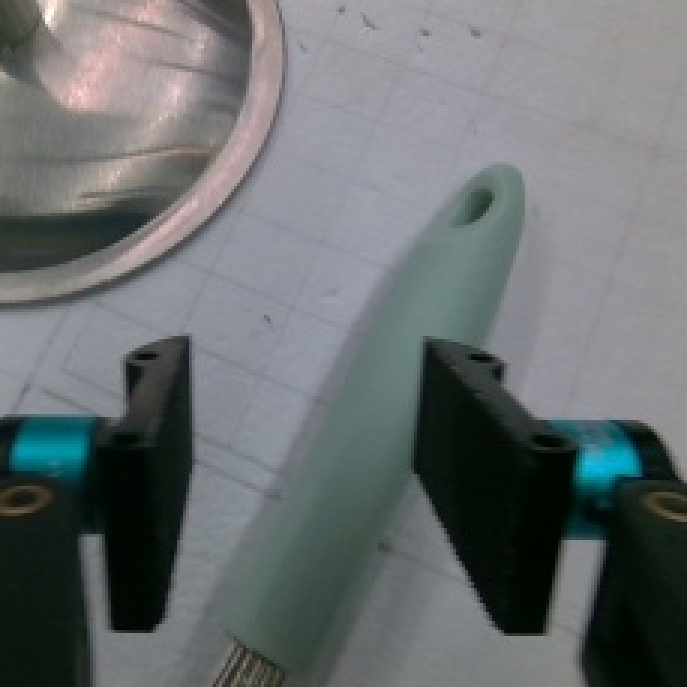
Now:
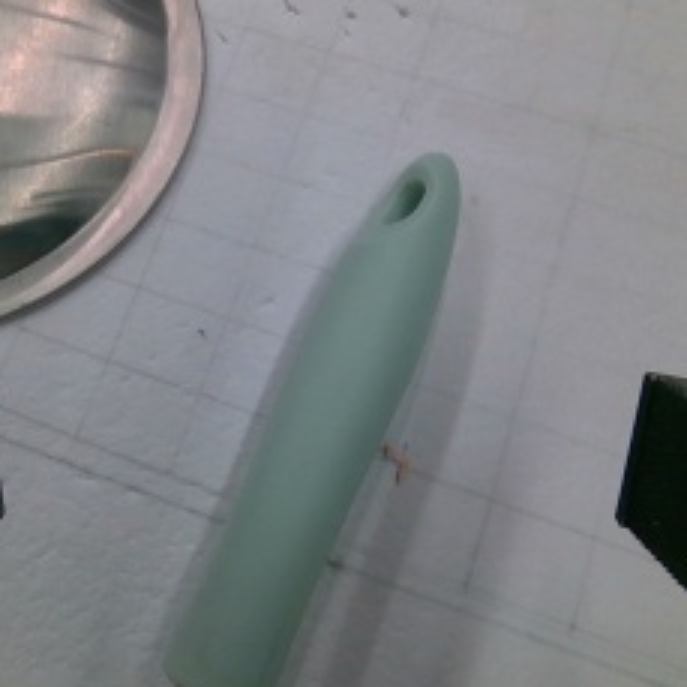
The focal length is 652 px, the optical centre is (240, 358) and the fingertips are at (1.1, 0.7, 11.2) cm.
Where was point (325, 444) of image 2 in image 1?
[382, 429]
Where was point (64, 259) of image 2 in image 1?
[141, 242]
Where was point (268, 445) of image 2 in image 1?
[326, 427]
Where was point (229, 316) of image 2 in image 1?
[294, 305]
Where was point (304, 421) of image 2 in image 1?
[363, 406]
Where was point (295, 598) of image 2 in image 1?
[347, 569]
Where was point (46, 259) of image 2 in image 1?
[125, 241]
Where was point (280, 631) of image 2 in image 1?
[330, 601]
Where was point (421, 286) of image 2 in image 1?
[485, 287]
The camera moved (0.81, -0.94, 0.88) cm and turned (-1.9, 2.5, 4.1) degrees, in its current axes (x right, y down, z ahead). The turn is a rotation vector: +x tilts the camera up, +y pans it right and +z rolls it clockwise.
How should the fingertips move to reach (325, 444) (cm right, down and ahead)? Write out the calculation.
In image 1: (382, 429)
Lens distortion: small
Without the rotation = (382, 429) rotated by (1.9, -2.5, -4.1) degrees = (356, 397)
Disparity in y = 397 − 444 = -47 px
Pixels from centre = 397 − 358 = 39 px
Depth = (focal length × move down − pixels from centre × move ahead) ÷ disparity = (652 × (-0.94) − 39 × 0.88) ÷ (-47) = (-612.88 − 34.32) ÷ (-47) = -647.2 ÷ (-47) = 13.8 cm
Right of the camera = (x − centre x) × depth ÷ focal length = (325 − 240) × 13.8 ÷ 652 = 1.8 cm
Down from the camera = (y − centre y) × depth ÷ focal length = (444 − 358) × 13.8 ÷ 652 = 1.8 cm
From the fingertips = (right, down, depth) − fingertips = (1.8, 1.8, 13.8) − (1.1, 0.7, 11.2) = (0.7, 1.1, 2.6) cm
Is that point where the fingertips would close? no
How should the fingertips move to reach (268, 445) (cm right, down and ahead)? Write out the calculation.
In image 1: (326, 427)
Lens distortion: small
Without the rotation = (326, 427) rotated by (1.9, -2.5, -4.1) degrees = (301, 400)
Disparity in y = 400 − 445 = -45 px
Pixels from centre = 400 − 358 = 42 px
Depth = (focal length × move down − pixels from centre × move ahead) ÷ disparity = (652 × (-0.94) − 42 × 0.88) ÷ (-45) = (-612.88 − 36.96) ÷ (-45) = -649.84 ÷ (-45) = 14.4 cm
Right of the camera = (x − centre x) × depth ÷ focal length = (268 − 240) × 14.4 ÷ 652 = 0.6 cm
Down from the camera = (y − centre y) × depth ÷ focal length = (445 − 358) × 14.4 ÷ 652 = 1.9 cm
From the fingertips = (right, down, depth) − fingertips = (0.6, 1.9, 14.4) − (1.1, 0.7, 11.2) = (-0.5, 1.2, 3.2) cm
Is that point where the fingertips would close? no
